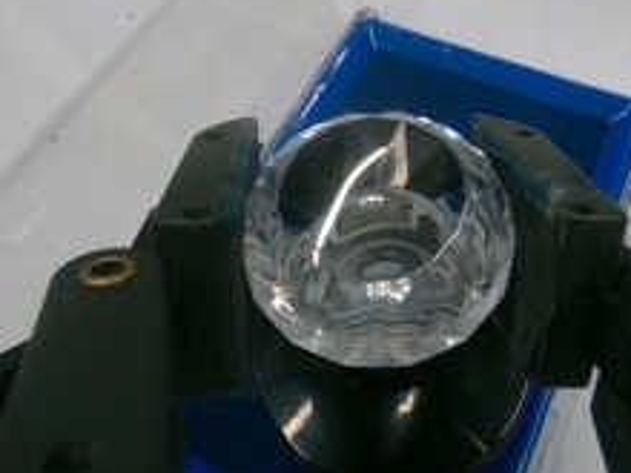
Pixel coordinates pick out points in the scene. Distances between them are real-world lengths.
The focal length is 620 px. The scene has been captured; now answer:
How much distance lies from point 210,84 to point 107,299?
0.13 metres

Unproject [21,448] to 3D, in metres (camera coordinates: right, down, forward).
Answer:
(-0.025, 0.018, 0.054)

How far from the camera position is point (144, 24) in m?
0.21

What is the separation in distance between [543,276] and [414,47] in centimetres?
10.5

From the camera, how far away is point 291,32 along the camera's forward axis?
200 millimetres

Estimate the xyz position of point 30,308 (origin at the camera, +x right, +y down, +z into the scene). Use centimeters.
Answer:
(-7.3, 1.8, 16.2)

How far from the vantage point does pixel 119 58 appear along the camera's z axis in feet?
0.66

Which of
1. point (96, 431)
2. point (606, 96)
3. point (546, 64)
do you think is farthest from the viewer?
point (546, 64)

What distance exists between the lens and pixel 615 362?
8.0 centimetres

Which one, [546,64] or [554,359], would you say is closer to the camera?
[554,359]

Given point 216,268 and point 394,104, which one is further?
point 394,104

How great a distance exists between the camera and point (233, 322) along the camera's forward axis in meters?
0.09

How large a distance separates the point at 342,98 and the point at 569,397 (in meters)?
0.09

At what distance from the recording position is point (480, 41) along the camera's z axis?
0.19 metres

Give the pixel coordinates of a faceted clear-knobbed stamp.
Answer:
[380, 245]

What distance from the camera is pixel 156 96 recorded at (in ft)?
0.63

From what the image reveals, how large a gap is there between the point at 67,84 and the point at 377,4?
0.10m

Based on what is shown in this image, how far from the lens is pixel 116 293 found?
0.07 m
